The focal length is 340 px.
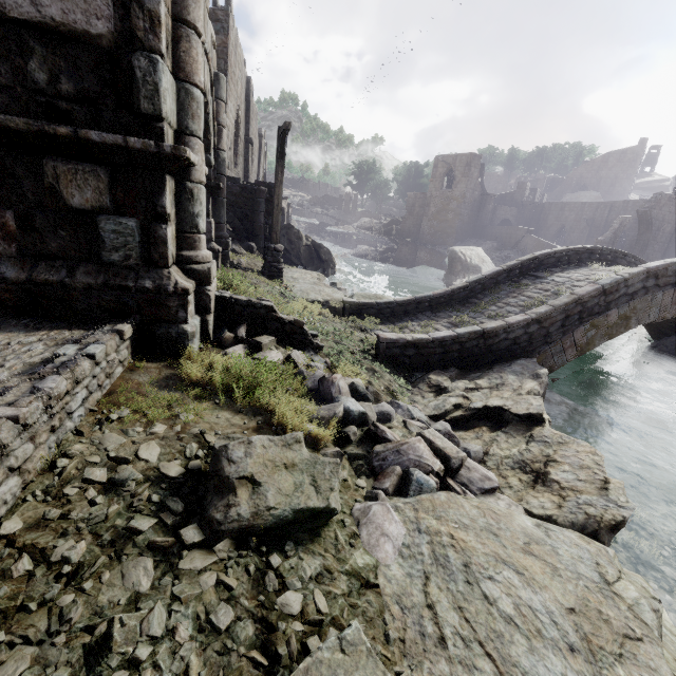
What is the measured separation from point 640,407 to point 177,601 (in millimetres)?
14224

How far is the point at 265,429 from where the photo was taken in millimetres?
4145

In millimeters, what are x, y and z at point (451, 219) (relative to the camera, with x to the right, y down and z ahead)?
(15065, -15765, 44844)

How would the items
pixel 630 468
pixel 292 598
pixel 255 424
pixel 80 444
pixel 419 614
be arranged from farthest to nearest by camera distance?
pixel 630 468, pixel 255 424, pixel 80 444, pixel 419 614, pixel 292 598

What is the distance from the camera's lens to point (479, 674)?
2.28 m

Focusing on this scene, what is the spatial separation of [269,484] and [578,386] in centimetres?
1309

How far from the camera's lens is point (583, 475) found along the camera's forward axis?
4.83m

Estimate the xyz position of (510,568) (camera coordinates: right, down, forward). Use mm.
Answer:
(1568, 2095, 3068)

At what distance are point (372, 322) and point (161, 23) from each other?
8.96m

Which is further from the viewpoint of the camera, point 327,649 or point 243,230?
point 243,230

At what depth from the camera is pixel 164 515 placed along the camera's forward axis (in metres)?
2.65

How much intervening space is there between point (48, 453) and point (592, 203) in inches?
2027

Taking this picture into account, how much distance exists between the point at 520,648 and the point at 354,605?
123cm

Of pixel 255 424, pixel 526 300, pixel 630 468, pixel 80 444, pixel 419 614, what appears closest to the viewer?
pixel 419 614

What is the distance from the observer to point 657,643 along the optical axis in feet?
8.64

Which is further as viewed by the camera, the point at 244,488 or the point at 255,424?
the point at 255,424

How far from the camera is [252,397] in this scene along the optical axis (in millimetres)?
4422

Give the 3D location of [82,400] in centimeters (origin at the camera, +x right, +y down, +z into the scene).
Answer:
(-253, 62, 336)

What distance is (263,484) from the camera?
9.36 feet

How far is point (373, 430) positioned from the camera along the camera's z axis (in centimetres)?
465

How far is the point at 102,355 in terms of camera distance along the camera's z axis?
373 centimetres

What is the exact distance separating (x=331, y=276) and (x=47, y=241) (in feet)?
51.3

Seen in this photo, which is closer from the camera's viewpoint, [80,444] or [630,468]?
[80,444]
